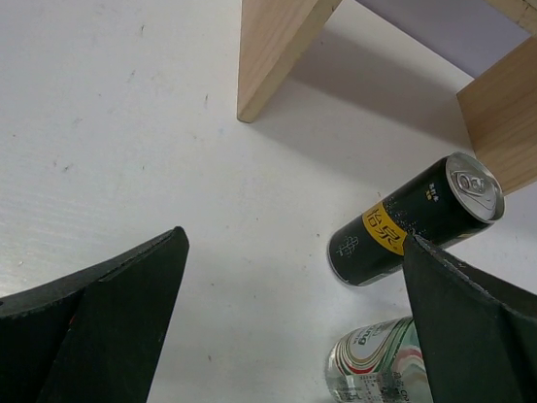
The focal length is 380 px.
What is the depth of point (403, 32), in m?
0.625
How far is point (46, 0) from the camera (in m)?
0.306
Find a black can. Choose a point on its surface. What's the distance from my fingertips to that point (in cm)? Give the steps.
Where the fingertips would meet: pixel (293, 241), depth ≈ 14.9 cm
Black can: pixel (455, 198), depth ≈ 23.6 cm
Ahead = object depth - fingertip depth = 23.6 - 14.9 = 8.7 cm
Right of the fingertips ≈ 9.8 cm
Down from the fingertips ≈ -1.6 cm
Total distance = sqrt(ahead^2 + right^2 + down^2) = sqrt(8.7^2 + 9.8^2 + (-1.6)^2) = 13.2 cm
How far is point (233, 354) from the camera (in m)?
0.267
